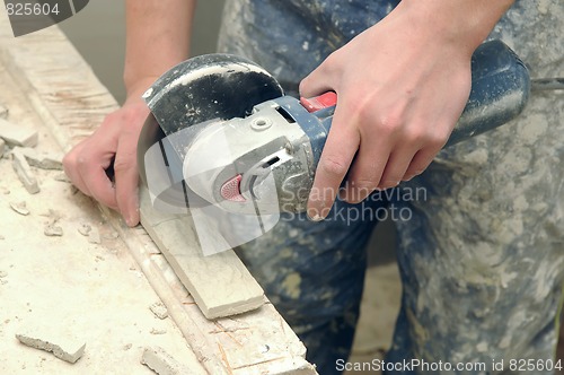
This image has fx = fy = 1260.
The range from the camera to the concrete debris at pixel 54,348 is 97.3 centimetres.
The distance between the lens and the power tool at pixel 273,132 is 96.4 centimetres.
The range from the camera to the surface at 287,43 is 123.4 centimetres.
